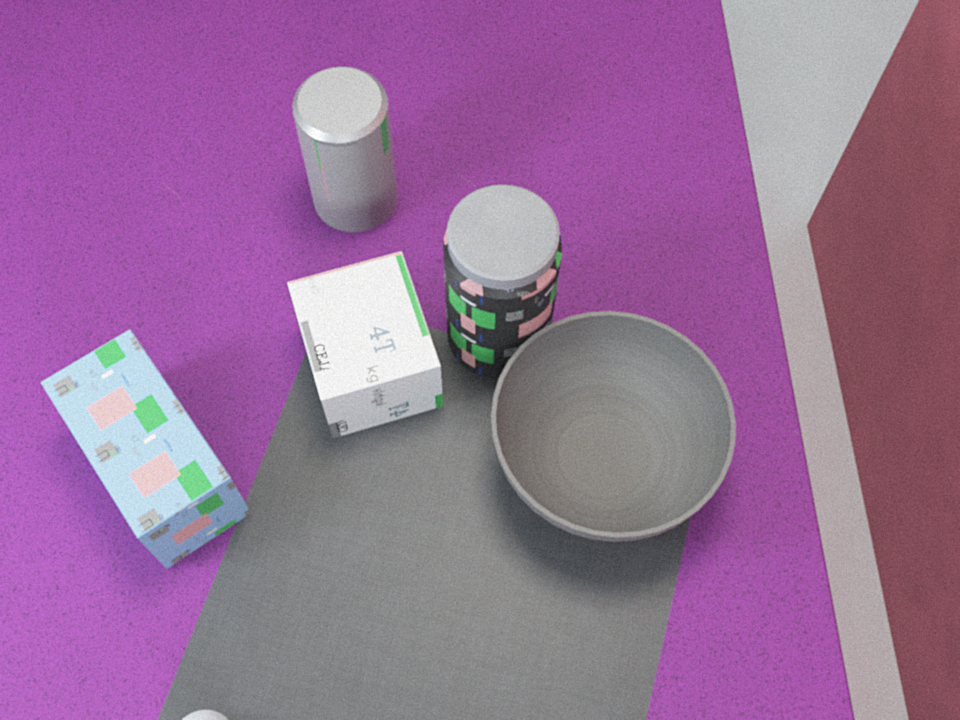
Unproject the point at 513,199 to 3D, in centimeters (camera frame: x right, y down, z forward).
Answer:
(2.1, -10.2, 70.4)

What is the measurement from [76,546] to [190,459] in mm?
122

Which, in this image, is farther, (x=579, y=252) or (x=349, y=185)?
(x=579, y=252)

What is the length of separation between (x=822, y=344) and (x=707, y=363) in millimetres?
833

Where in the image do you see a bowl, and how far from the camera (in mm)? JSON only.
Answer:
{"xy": [612, 426], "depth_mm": 791}

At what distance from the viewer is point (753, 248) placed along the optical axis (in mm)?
861

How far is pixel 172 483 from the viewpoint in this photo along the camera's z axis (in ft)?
2.290

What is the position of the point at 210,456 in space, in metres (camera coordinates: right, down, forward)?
(-0.171, 0.061, 0.706)

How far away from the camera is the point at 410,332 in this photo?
75.0cm

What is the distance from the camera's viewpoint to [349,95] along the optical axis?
0.770 metres

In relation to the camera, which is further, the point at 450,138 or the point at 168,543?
the point at 450,138

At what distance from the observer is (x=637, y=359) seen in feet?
2.569

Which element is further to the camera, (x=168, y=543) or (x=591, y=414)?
(x=591, y=414)

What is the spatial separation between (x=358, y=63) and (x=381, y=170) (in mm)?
175

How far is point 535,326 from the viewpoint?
746 millimetres

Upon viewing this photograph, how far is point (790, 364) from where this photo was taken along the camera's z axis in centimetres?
149.8

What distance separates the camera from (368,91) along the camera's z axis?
772 millimetres

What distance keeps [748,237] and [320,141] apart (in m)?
0.340

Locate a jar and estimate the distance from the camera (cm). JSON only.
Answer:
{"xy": [499, 275], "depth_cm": 68.0}
